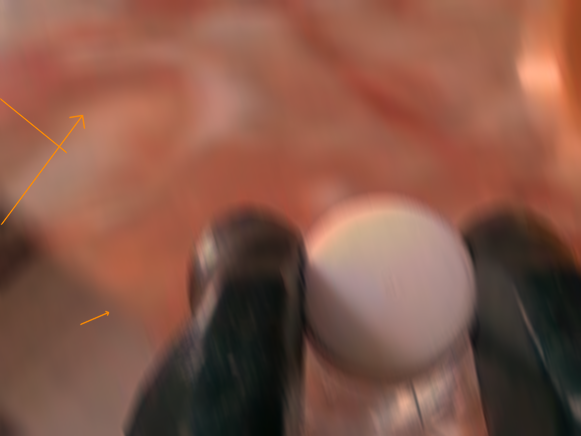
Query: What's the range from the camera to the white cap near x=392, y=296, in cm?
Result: 8.6
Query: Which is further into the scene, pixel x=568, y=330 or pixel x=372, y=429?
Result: pixel x=372, y=429
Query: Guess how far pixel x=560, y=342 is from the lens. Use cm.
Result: 6.2
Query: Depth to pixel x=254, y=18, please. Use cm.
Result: 28.3
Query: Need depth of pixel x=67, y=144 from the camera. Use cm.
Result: 27.5
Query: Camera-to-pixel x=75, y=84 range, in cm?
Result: 28.5
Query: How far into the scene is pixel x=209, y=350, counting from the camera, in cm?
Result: 6.3
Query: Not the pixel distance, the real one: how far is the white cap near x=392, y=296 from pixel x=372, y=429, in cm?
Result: 4.3
